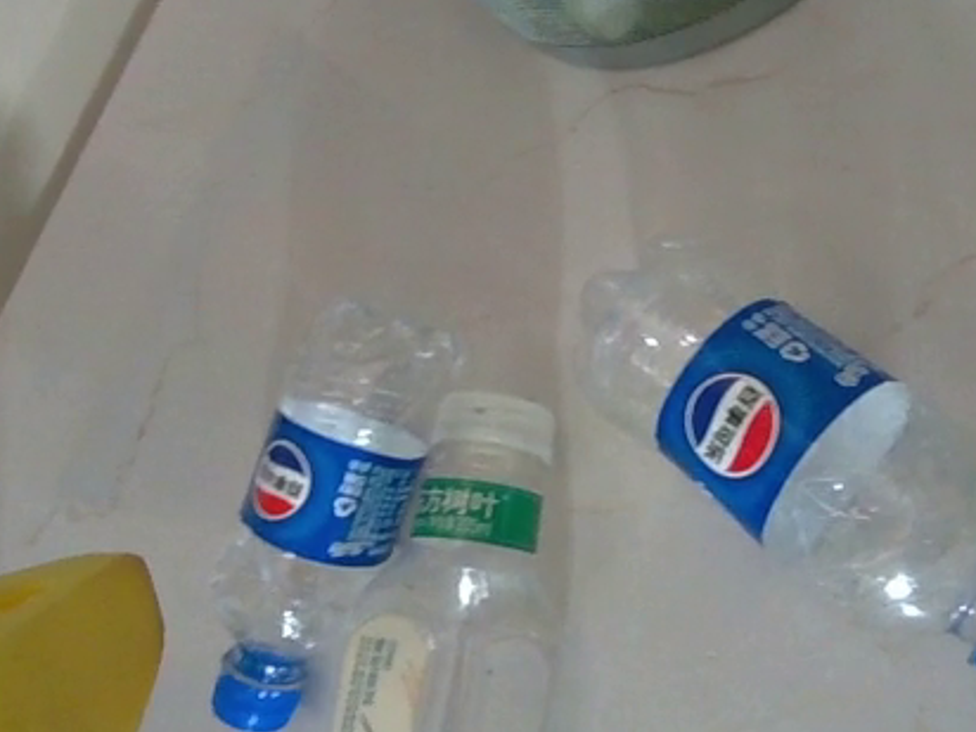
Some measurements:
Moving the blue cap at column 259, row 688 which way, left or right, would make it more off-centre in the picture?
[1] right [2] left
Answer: 2
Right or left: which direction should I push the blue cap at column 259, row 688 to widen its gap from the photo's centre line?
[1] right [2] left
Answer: 2
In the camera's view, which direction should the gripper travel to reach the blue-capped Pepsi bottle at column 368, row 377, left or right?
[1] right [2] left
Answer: 2
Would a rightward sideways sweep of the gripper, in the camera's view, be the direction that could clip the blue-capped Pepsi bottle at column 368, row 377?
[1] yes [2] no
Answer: 2
